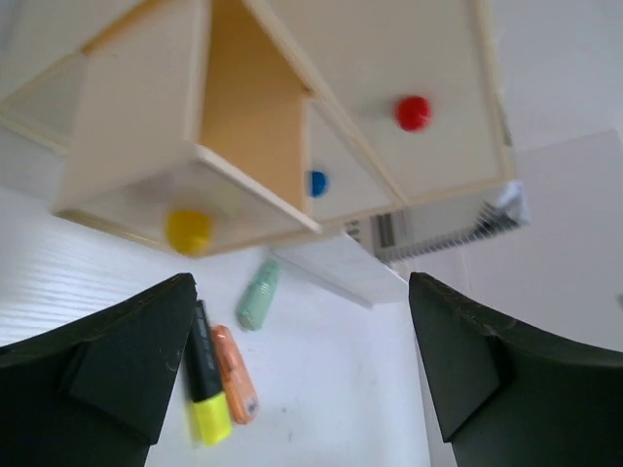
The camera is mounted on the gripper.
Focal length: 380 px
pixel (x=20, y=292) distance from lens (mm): 198
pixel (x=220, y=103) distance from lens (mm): 211
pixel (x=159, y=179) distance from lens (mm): 123
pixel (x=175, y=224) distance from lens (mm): 146
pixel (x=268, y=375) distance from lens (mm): 370
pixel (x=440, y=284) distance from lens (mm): 122
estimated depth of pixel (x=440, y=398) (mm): 109
